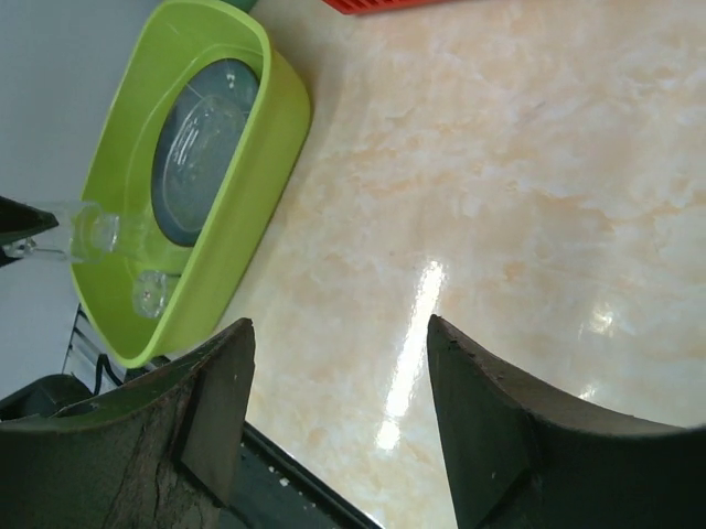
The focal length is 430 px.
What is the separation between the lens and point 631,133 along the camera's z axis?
25.0cm

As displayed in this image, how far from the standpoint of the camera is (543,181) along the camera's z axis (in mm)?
278

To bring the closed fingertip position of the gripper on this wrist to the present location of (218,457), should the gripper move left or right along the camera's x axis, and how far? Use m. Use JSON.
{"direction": "left", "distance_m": 0.029}

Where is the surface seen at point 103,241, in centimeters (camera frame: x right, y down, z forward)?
(-29.0, -3.0, 49.8)

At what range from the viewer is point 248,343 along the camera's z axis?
0.446ft

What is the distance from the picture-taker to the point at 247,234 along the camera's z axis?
0.41 m

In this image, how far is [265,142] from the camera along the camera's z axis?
0.37 meters

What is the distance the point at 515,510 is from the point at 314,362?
313 millimetres

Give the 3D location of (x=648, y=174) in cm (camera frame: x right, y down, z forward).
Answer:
(16.8, -5.3, 24.3)

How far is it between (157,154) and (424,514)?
1.600 feet

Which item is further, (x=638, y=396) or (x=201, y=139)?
(x=201, y=139)

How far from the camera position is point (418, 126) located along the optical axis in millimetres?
342

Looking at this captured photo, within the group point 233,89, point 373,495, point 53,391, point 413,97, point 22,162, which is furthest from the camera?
point 22,162

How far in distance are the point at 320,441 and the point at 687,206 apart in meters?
0.30

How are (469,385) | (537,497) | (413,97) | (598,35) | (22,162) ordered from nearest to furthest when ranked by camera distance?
(537,497) < (469,385) < (598,35) < (413,97) < (22,162)

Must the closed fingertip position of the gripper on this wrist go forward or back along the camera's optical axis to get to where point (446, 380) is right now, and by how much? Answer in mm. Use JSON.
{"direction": "back", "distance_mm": 29}

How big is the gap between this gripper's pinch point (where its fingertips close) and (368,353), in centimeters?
20.1

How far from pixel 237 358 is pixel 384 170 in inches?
10.43

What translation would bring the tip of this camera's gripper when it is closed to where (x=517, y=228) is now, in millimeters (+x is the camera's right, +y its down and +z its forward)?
(113, -46, 136)

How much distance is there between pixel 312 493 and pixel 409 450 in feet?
0.35

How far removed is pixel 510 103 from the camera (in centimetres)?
29.8

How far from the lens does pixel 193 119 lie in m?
0.50

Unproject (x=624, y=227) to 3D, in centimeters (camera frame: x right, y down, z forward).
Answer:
(15.7, -2.3, 24.7)

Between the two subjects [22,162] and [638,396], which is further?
[22,162]

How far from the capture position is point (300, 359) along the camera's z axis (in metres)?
0.39

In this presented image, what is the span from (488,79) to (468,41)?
0.129 ft
